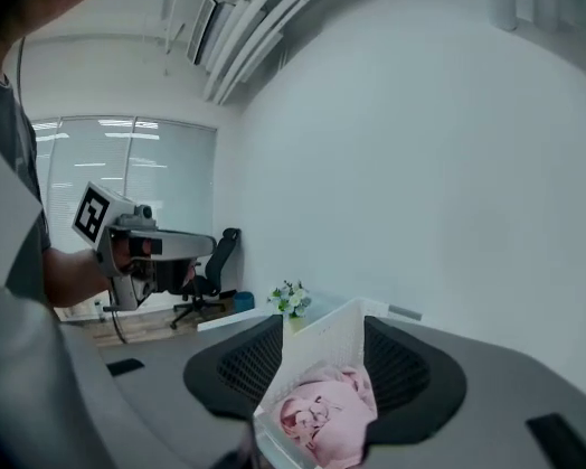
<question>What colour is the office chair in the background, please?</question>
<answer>Black</answer>
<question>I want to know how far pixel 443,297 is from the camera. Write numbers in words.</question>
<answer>forty-three centimetres</answer>
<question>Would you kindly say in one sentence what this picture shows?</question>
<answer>It shows a gripper's view of an office-like room, with a container of cloth on a table and a person holding a handheld device to the left.</answer>
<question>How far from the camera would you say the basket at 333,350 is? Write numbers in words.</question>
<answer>thirty-four centimetres</answer>
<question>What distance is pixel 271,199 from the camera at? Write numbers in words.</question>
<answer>one hundred thirty-five centimetres</answer>
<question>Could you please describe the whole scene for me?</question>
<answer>A white basket holding pink fabric sits on a grey surface, between the black gripper fingers at the bottom of the view. On the left, a person is holding a device with a black-and-white square marker on it. Behind them are a plain white wall, a window with blinds, an office chair and a small bunch of flowers.</answer>
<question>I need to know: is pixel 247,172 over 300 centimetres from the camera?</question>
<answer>no</answer>
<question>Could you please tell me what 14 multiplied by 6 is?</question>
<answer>14 multiplied by 6 is 84.</answer>
